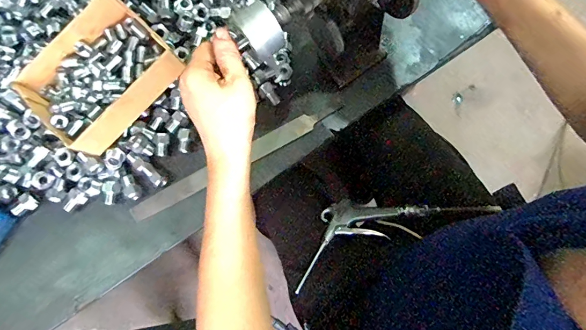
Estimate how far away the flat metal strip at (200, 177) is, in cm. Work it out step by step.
Opposite edges: (133, 215), (317, 118)
Actual span ≈ 26.4 cm
Span in pixels = √((317 - 133)² + (215 - 118)²) = 208 px
Focal length ≈ 370 px
Depth = focal length × actual span / span in pixels = 370 × 26.4 / 208 = 47.0 cm
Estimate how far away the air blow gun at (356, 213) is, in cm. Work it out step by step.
Opposite edges: (294, 292), (500, 207)
Actual span ≈ 34.4 cm
Span in pixels = √((500 - 294)² + (292 - 207)²) = 223 px
Depth = focal length × actual span / span in pixels = 370 × 34.4 / 223 = 57.1 cm
